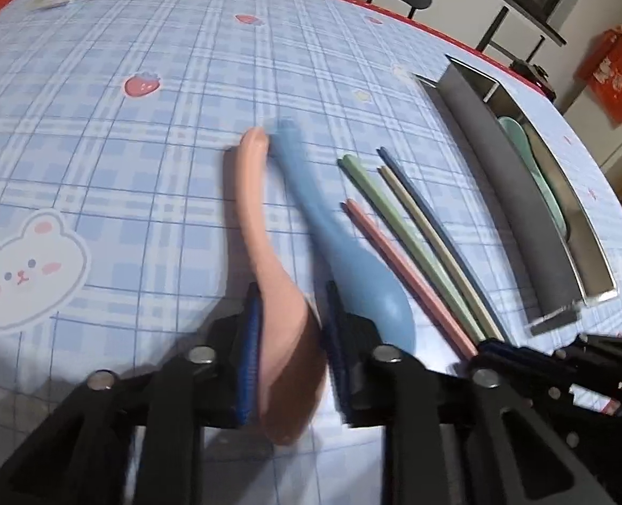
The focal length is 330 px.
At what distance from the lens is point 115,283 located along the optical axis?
117 mm

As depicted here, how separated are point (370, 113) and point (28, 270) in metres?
0.246

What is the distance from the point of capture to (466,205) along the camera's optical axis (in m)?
0.222

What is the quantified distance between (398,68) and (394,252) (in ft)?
0.817

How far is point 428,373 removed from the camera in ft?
0.245

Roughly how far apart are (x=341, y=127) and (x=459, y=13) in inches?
55.58

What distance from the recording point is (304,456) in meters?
0.111

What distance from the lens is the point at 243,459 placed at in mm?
103

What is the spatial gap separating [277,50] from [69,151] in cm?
19.5

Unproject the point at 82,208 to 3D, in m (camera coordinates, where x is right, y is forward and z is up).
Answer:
(-0.105, 0.125, 0.017)

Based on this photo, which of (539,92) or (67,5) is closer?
(67,5)

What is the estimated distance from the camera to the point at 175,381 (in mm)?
70

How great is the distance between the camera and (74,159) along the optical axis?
133 millimetres

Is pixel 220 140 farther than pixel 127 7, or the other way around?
pixel 127 7

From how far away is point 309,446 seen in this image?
0.114 meters

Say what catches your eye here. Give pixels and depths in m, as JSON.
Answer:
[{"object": "pink spoon", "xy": [257, 212], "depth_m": 0.147}, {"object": "blue spoon", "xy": [377, 298], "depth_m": 0.138}]

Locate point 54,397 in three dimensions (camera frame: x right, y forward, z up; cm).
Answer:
(-9.3, 8.6, -5.9)
